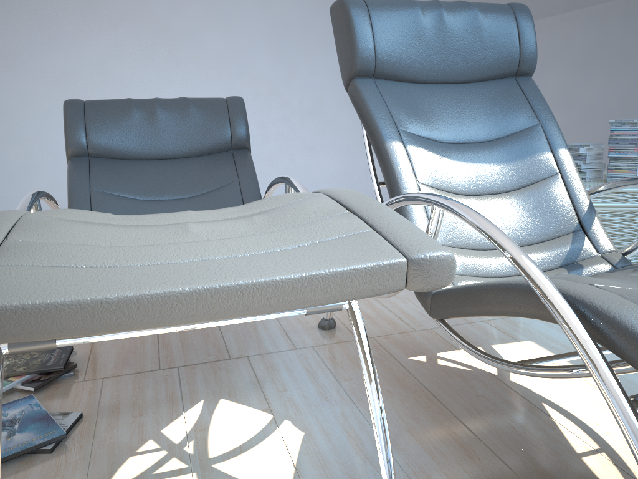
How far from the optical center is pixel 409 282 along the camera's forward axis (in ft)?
2.26

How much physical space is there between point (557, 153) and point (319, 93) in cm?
267

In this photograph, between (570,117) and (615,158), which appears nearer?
(615,158)

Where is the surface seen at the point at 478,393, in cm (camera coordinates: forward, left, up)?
(172, -50, -48)

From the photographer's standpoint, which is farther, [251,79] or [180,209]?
[251,79]

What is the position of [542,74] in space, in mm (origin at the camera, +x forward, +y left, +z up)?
(4107, -1665, 1225)

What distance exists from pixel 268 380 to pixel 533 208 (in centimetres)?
103

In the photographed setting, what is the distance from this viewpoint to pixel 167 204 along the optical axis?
202 cm

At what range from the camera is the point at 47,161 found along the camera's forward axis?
3.80 m

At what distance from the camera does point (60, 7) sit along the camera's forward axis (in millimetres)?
3637

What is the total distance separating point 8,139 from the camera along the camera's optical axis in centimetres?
370

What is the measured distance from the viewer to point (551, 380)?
1792 mm

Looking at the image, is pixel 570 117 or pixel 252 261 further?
pixel 570 117

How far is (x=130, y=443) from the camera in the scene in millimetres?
1511

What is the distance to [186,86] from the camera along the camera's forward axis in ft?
13.0

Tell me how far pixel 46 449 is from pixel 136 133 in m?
1.24

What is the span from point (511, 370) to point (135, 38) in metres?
3.53

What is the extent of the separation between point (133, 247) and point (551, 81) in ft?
13.1

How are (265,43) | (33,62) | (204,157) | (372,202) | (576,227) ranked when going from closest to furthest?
(372,202) < (576,227) < (204,157) < (33,62) < (265,43)

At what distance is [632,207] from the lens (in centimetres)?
242

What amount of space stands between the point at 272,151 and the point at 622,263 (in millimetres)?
2976

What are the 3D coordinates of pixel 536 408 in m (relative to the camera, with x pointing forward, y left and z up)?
(1.63, -0.64, -0.50)

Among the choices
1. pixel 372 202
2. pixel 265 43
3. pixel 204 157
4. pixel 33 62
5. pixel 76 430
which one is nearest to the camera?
pixel 372 202
